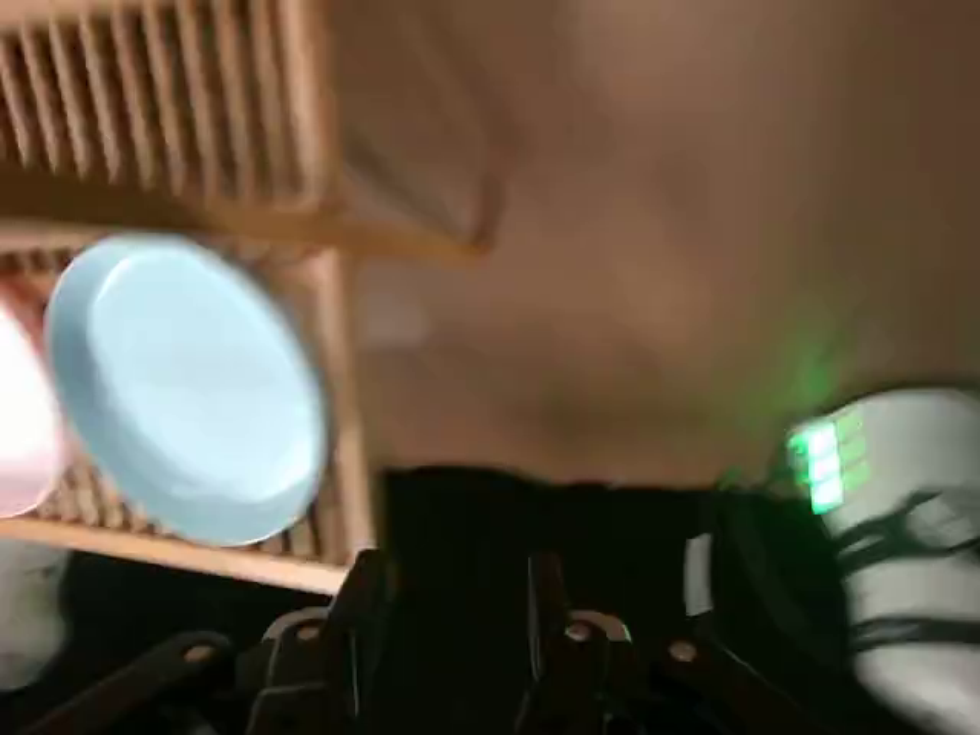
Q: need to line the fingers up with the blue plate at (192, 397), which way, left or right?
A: Left.
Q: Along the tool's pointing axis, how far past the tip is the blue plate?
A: 20.4 cm.
